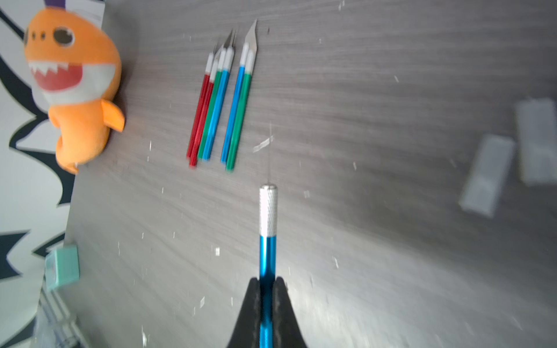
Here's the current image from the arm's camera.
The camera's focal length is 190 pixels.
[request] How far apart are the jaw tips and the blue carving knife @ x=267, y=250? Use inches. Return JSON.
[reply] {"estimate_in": 1.2}
